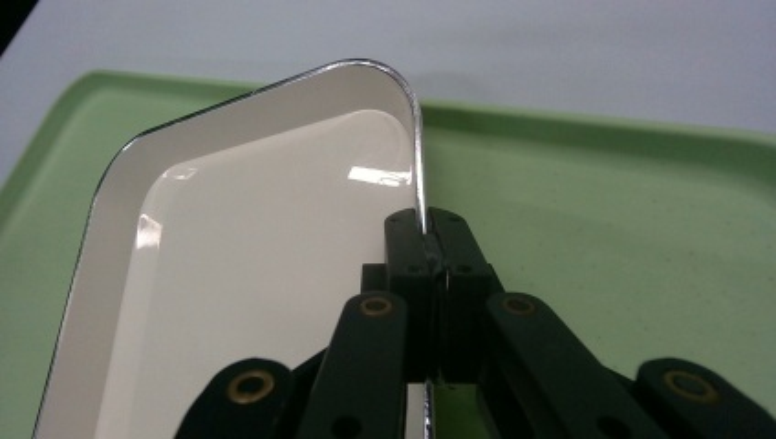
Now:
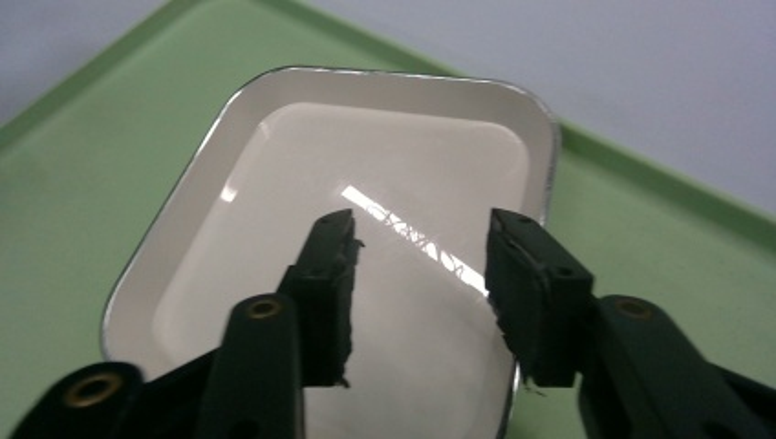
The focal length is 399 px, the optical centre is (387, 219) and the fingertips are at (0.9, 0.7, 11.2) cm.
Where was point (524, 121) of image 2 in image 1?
[381, 94]
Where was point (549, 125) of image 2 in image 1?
[401, 86]
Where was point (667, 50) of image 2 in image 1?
out of view
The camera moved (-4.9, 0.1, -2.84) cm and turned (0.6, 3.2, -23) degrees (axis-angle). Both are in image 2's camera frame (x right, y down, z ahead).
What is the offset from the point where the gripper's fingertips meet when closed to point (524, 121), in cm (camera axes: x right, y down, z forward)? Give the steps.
In image 1: (381, 94)
Lens distortion: small
Corrected for the turn = (381, 94) rotated by (-0.6, -3.2, 23) degrees = (408, 102)
Disparity in x = 408 - 524 = -116 px
Pixels from centre = 408 - 387 = 21 px
Depth = (focal length × move right - pixels from centre × move ahead) / disparity = (399 × (-4.9) - 21 × (-2.84)) / (-116) = (-1955.1 - (-59.64)) / (-116) = -1895.46 / (-116) = 16.3 cm
Right of the camera = (x - centre x) × depth / focal length = (524 - 387) × 16.3 / 399 = 5.6 cm
Down from the camera = (y - centre y) × depth / focal length = (121 - 219) × 16.3 / 399 = -4.0 cm
Offset = (right, down, depth) - fingertips = (5.6, -4.0, 16.3) - (0.9, 0.7, 11.2) = (4.7, -4.7, 5.1) cm
If I closed now, would that point be between the fingertips? no
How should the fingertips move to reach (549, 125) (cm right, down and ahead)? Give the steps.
In image 1: (401, 86)
Lens distortion: small
Corrected for the turn = (401, 86) rotated by (-0.6, -3.2, 23) degrees = (429, 103)
Disparity in x = 429 - 549 = -120 px
Pixels from centre = 429 - 387 = 42 px
Depth = (focal length × move right - pixels from centre × move ahead) / disparity = (399 × (-4.9) - 42 × (-2.84)) / (-120) = (-1955.1 - (-119.28)) / (-120) = -1835.82 / (-120) = 15.3 cm
Right of the camera = (x - centre x) × depth / focal length = (549 - 387) × 15.3 / 399 = 6.2 cm
Down from the camera = (y - centre y) × depth / focal length = (125 - 219) × 15.3 / 399 = -3.6 cm
Offset = (right, down, depth) - fingertips = (6.2, -3.6, 15.3) - (0.9, 0.7, 11.2) = (5.3, -4.3, 4.1) cm
If I closed now, would that point be between the fingertips? no
